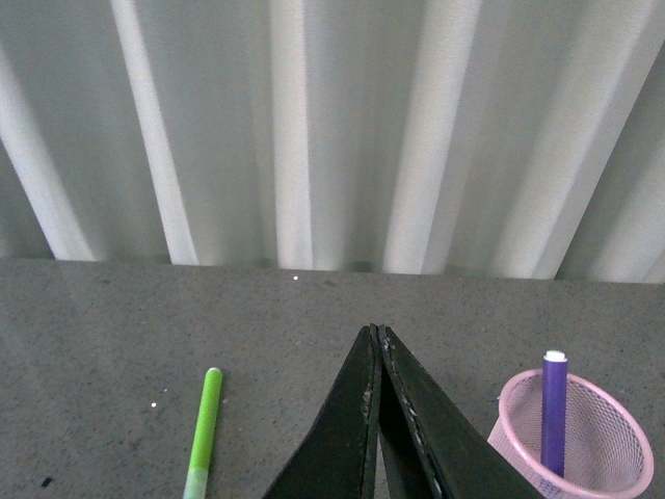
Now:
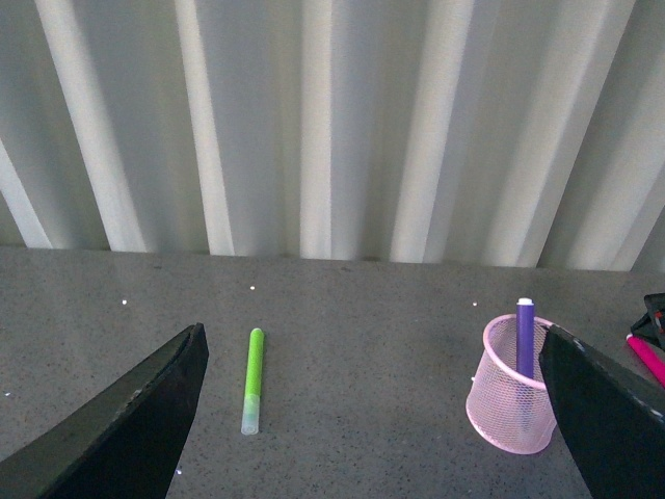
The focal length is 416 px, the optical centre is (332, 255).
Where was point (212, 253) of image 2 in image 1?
[173, 261]
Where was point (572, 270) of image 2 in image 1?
[597, 283]
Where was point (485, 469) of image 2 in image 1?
out of view
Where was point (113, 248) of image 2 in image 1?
[56, 256]
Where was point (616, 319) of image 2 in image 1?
[654, 350]
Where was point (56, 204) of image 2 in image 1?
out of view
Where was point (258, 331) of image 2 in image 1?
[214, 371]
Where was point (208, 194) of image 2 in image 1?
[162, 195]
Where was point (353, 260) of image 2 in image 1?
[340, 270]
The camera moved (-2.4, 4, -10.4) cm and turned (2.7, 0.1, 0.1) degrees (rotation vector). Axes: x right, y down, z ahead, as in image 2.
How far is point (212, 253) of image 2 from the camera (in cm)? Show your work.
Match in image 1: (173, 261)
Lens distortion: small
Without the rotation = (173, 261) rotated by (-2.7, -0.1, -0.1) degrees = (172, 281)
Parallax in x = 172 - 212 = -40 px
Pixels from centre = 172 - 332 = -160 px
Depth = (focal length * move right - pixels from centre * move ahead) / parallax = (416 * (-2.4) - (-160) * (-10.4)) / (-40) = (-998.4 - 1664) / (-40) = -2662.4 / (-40) = 66.6 cm
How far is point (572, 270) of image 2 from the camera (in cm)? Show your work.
Match in image 1: (597, 283)
Lens distortion: small
Without the rotation = (597, 283) rotated by (-2.7, -0.1, -0.1) degrees = (597, 302)
Parallax in y = 302 - 270 = 32 px
Pixels from centre = 302 - 255 = 47 px
Depth = (focal length * move down - pixels from centre * move ahead) / parallax = (416 * 4 - 47 * (-10.4)) / 32 = (1664 - (-488.8)) / 32 = 2152.8 / 32 = 67.3 cm
